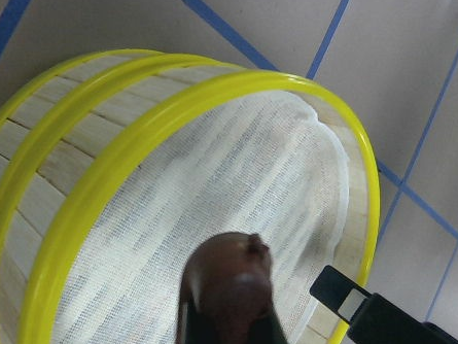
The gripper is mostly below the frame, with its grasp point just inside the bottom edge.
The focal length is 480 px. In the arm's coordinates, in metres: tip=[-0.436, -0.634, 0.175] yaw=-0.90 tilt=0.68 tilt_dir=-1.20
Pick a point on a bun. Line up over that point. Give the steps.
Bun: pixel (231, 284)
Spot straight below the gripper: (109, 243)
Offset right in the picture ~ -0.010 m (measured in the arm's xy plane; from this camera angle, the point appears right of the landing spot)
Offset up in the picture ~ 0.027 m (measured in the arm's xy plane; from this camera angle, the point appears below the landing spot)
Picture right, in the arm's axes = (cos(yaw), sin(yaw)) = (cos(-0.90), sin(-0.90)) = (0.622, -0.783)
Picture up, in the arm's axes = (-sin(yaw), cos(yaw)) = (0.783, 0.622)
Move = offset right * picture right + offset up * picture up = -0.010 * (0.622, -0.783) + 0.027 * (0.783, 0.622) = (0.015, 0.025) m
New position = tip + move = (-0.436, -0.634) + (0.015, 0.025) = (-0.421, -0.609) m
Length of the move = sqrt(0.015**2 + 0.025**2) = 0.029 m
Lined up already (within 0.02 m)? 0.029 >= 0.02, so no
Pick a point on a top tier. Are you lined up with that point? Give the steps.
Top tier: pixel (117, 147)
Spot straight below the gripper: (109, 243)
Offset right in the picture ~ -0.009 m
Offset up in the picture ~ 0.054 m
Picture right, in the arm's axes = (cos(yaw), sin(yaw)) = (cos(-0.90), sin(-0.90)) = (0.622, -0.783)
Picture up, in the arm's axes = (-sin(yaw), cos(yaw)) = (0.783, 0.622)
Move = offset right * picture right + offset up * picture up = -0.009 * (0.622, -0.783) + 0.054 * (0.783, 0.622) = (0.037, 0.041) m
New position = tip + move = (-0.436, -0.634) + (0.037, 0.041) = (-0.399, -0.593) m
Length of the move = sqrt(0.037**2 + 0.041**2) = 0.055 m
Lined up (within 0.02 m)? 0.055 >= 0.02, so no
